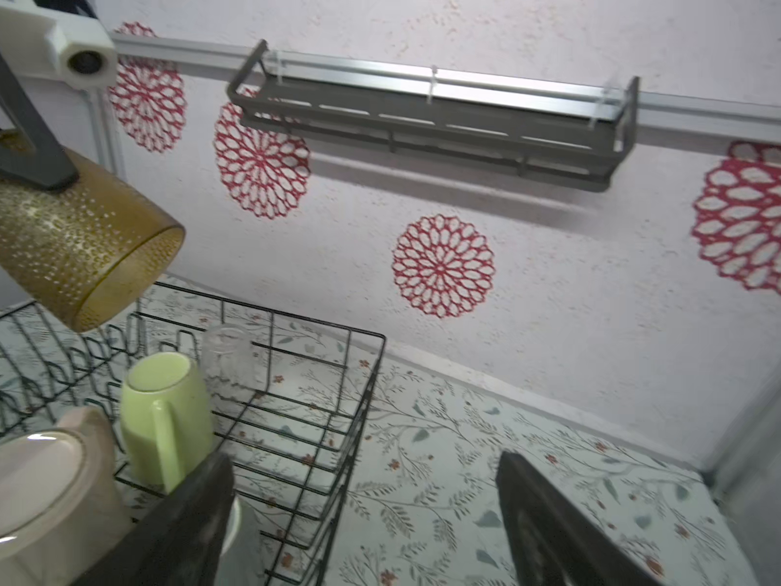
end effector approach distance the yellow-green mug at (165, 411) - 157 mm
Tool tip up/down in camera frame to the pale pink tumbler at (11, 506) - down
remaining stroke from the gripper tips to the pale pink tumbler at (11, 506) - 60 mm
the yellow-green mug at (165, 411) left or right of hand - left
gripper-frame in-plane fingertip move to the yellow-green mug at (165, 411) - left 180 mm; down 142 mm
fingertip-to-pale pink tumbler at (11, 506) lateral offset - left 212 mm
